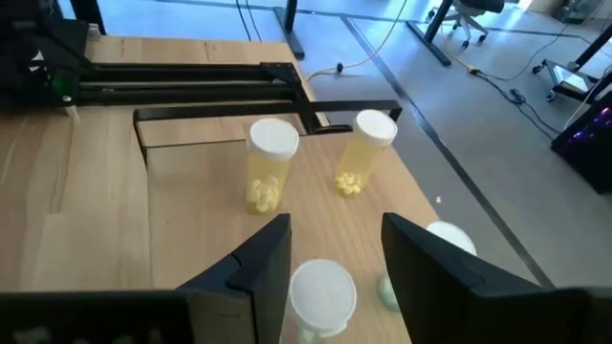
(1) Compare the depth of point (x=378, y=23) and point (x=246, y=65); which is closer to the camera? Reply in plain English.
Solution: Between point (x=378, y=23) and point (x=246, y=65), the one that comes first in depth is point (x=246, y=65).
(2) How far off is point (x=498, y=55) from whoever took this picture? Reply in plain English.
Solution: The range from the camera to point (x=498, y=55) is 3.09 metres.
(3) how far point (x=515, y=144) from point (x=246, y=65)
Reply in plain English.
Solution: The 3D distance between point (x=515, y=144) and point (x=246, y=65) comes to 2.24 metres.
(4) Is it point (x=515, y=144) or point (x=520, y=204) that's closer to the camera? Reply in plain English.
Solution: Comparing how far point (x=515, y=144) and point (x=520, y=204) are from the camera, the nearer is point (x=520, y=204).
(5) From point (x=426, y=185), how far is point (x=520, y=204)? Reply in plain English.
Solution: Measured point to point, point (x=426, y=185) and point (x=520, y=204) are 0.58 metres apart.
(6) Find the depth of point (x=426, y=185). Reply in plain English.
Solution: The photo places point (x=426, y=185) at a depth of 1.71 metres.
